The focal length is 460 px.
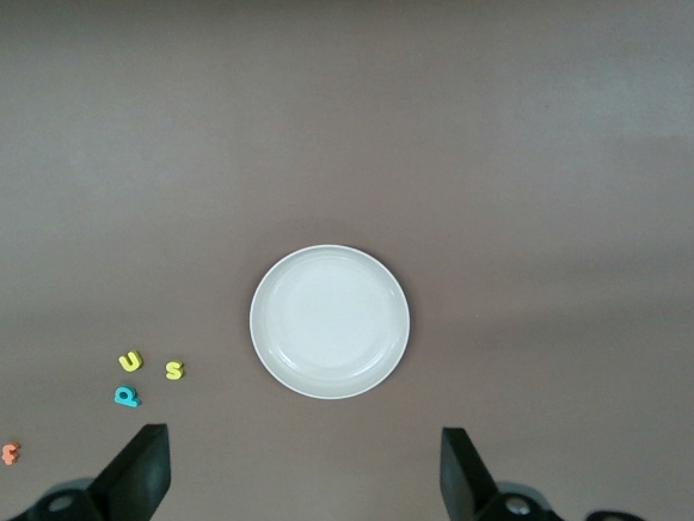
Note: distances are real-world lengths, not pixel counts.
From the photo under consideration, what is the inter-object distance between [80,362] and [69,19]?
430 mm

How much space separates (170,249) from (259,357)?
17.9 centimetres

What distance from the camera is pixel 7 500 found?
646 millimetres

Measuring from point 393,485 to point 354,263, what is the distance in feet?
1.033

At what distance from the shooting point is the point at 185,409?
617mm

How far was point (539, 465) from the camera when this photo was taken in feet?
2.021

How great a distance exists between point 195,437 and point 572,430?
0.507 meters

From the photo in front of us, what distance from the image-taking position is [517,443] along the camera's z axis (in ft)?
2.007

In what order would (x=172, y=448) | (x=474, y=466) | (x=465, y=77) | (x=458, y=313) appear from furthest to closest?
(x=172, y=448), (x=458, y=313), (x=465, y=77), (x=474, y=466)

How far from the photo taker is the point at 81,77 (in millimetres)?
554

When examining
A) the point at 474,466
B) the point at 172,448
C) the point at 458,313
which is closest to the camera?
the point at 474,466

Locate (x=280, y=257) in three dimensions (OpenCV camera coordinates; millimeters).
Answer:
(-85, -4, 582)

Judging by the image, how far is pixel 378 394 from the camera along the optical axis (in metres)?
0.606

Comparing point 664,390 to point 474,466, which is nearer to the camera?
point 474,466

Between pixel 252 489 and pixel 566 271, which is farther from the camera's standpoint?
pixel 252 489

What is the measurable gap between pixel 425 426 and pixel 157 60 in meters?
0.570

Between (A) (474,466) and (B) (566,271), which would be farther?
(B) (566,271)

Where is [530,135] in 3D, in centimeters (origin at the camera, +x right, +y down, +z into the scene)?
(21.8, -14.8, 55.2)

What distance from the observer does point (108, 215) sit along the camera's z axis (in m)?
0.578

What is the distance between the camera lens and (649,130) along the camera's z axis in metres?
0.548

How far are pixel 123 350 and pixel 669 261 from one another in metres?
0.706

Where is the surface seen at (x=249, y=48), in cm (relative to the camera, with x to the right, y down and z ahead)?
(-11.6, -25.0, 54.4)

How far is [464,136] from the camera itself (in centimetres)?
55.4
